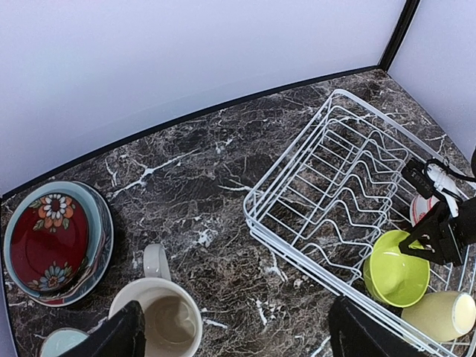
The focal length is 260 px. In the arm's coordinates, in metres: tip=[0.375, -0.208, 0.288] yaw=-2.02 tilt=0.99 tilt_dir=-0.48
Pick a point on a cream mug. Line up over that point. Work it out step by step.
Cream mug: at (174, 327)
Going straight down, the gripper lands at: (228, 322)
Error right in the image ≈ -0.076 m
Error up in the image ≈ -0.011 m
Image right, in the arm's axes = (cos(yaw), sin(yaw)) = (cos(-2.02), sin(-2.02)) = (-0.434, -0.901)
Image up, in the arm's axes = (-sin(yaw), cos(yaw)) = (0.901, -0.434)
Move = error right × image right + error up × image up = -0.076 × (-0.434, -0.901) + (-0.011) × (0.901, -0.434) = (0.023, 0.073) m
Goal = tip + move = (0.375, -0.208) + (0.023, 0.073) = (0.398, -0.135) m
Length of the move = √(0.023² + 0.073²) = 0.077 m
Lined up before the move (within 0.02 m)? 0.077 ≥ 0.02, so no
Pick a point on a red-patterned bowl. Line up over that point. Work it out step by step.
Red-patterned bowl: at (48, 245)
Going straight down, the gripper lands at: (228, 322)
Error right in the image ≈ -0.275 m
Error up in the image ≈ 0.080 m
Image right, in the arm's axes = (cos(yaw), sin(yaw)) = (cos(-2.02), sin(-2.02)) = (-0.434, -0.901)
Image up, in the arm's axes = (-sin(yaw), cos(yaw)) = (0.901, -0.434)
Move = error right × image right + error up × image up = -0.275 × (-0.434, -0.901) + 0.080 × (0.901, -0.434) = (0.191, 0.213) m
Goal = tip + move = (0.375, -0.208) + (0.191, 0.213) = (0.566, 0.005) m
Length of the move = √(0.191² + 0.213²) = 0.286 m
Lined up before the move (within 0.02 m)? 0.286 ≥ 0.02, so no
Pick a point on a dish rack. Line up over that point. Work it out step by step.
Dish rack: at (335, 193)
Going straight down, the gripper lands at: (228, 322)
Error right in the image ≈ 0.191 m
Error up in the image ≈ 0.209 m
Image right, in the arm's axes = (cos(yaw), sin(yaw)) = (cos(-2.02), sin(-2.02)) = (-0.434, -0.901)
Image up, in the arm's axes = (-sin(yaw), cos(yaw)) = (0.901, -0.434)
Move = error right × image right + error up × image up = 0.191 × (-0.434, -0.901) + 0.209 × (0.901, -0.434) = (0.105, -0.263) m
Goal = tip + move = (0.375, -0.208) + (0.105, -0.263) = (0.480, -0.471) m
Length of the move = √(0.105² + (-0.263)²) = 0.283 m
Lined up before the move (within 0.02 m)? 0.283 ≥ 0.02, so no
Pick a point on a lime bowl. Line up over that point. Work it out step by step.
Lime bowl: at (396, 275)
Going straight down, the gripper lands at: (228, 322)
Error right in the image ≈ 0.260 m
Error up in the image ≈ 0.042 m
Image right, in the arm's axes = (cos(yaw), sin(yaw)) = (cos(-2.02), sin(-2.02)) = (-0.434, -0.901)
Image up, in the arm's axes = (-sin(yaw), cos(yaw)) = (0.901, -0.434)
Move = error right × image right + error up × image up = 0.260 × (-0.434, -0.901) + 0.042 × (0.901, -0.434) = (-0.075, -0.252) m
Goal = tip + move = (0.375, -0.208) + (-0.075, -0.252) = (0.300, -0.460) m
Length of the move = √((-0.075)² + (-0.252)²) = 0.263 m
Lined up before the move (within 0.02 m)? 0.263 ≥ 0.02, so no
